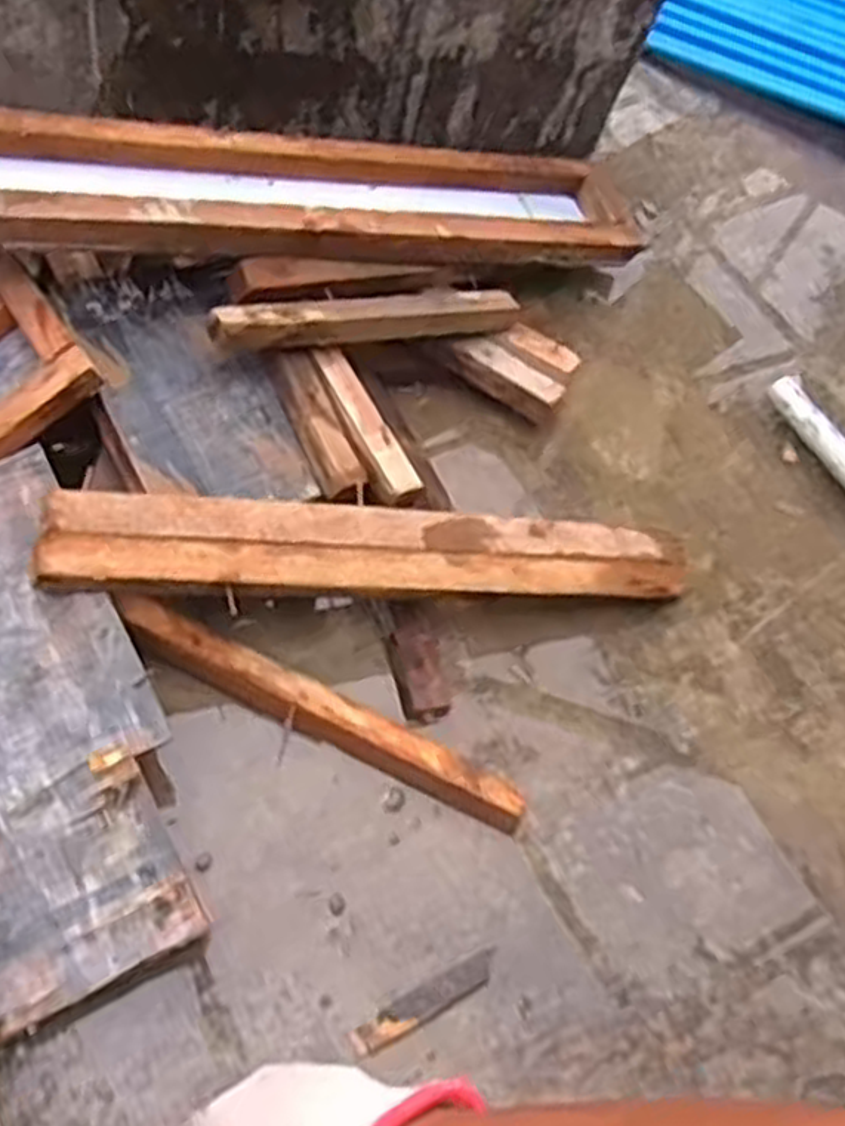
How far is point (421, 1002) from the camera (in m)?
1.218
